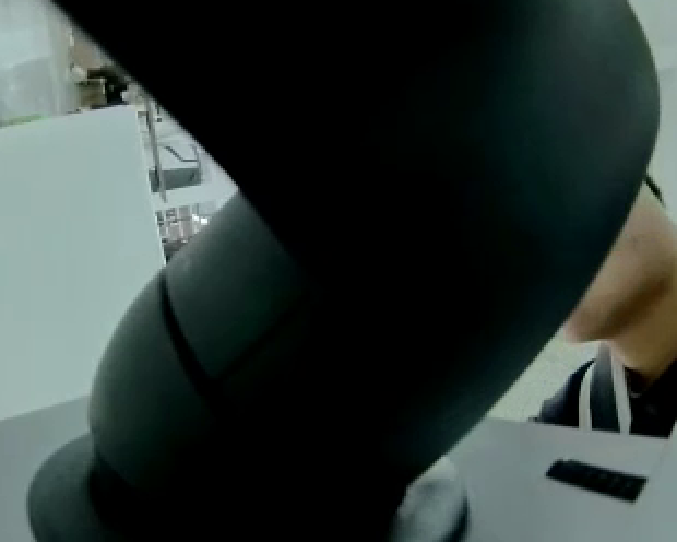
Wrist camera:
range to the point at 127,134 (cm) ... 60.0
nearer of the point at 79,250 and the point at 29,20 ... point at 79,250
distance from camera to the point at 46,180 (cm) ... 52.0
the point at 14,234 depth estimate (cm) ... 50.0
